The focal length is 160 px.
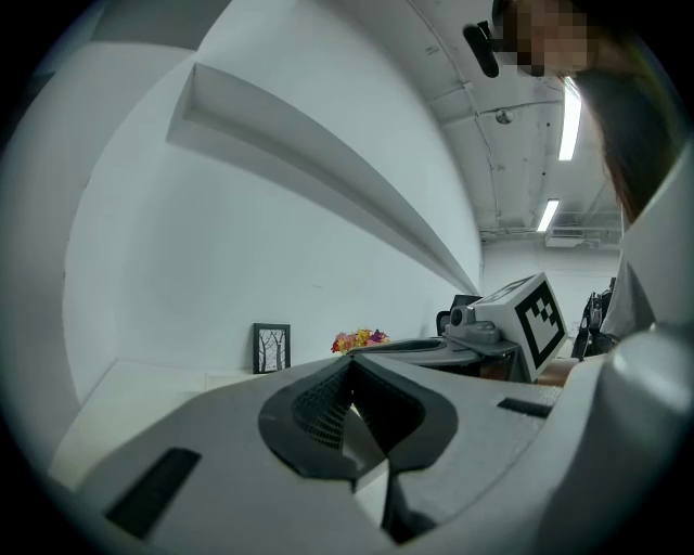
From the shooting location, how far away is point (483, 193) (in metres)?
2.153

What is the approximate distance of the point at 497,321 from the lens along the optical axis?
0.355 ft

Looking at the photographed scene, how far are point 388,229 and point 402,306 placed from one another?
1.563 ft

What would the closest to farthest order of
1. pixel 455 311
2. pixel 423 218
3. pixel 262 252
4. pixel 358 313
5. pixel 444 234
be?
pixel 455 311
pixel 262 252
pixel 358 313
pixel 423 218
pixel 444 234

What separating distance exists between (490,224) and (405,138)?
12.011 feet

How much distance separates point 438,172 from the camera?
1.058 metres

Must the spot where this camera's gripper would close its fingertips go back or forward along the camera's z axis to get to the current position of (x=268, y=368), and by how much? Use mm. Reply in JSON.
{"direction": "forward", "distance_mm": 302}

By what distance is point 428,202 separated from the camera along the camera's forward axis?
0.871 metres

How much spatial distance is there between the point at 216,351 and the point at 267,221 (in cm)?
40.2

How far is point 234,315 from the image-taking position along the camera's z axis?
396mm

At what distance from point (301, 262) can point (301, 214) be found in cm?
16.8

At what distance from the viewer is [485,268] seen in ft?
11.222

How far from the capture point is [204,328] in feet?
1.113

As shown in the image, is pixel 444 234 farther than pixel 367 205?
Yes

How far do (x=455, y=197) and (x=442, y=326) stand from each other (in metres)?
1.334

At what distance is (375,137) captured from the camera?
529 millimetres

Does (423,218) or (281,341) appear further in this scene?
(423,218)

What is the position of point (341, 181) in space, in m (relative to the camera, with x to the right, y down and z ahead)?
(-0.027, -0.395, 0.622)

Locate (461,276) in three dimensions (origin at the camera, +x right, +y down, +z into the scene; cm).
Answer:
(152.6, 0.2, 194.1)

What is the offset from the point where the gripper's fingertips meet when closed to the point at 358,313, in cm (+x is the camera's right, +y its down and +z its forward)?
(4.0, 11.2, 60.7)

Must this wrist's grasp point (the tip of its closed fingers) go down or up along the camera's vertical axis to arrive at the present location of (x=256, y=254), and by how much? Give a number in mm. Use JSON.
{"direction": "up", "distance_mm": 119}

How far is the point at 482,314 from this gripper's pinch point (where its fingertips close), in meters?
0.121

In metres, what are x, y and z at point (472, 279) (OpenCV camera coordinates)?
(1.894, 0.036, 2.141)

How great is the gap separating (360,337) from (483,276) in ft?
14.844

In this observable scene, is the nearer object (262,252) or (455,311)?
(455,311)

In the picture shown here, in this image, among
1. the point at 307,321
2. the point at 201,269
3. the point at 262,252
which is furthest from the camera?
the point at 307,321

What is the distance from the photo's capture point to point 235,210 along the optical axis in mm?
389
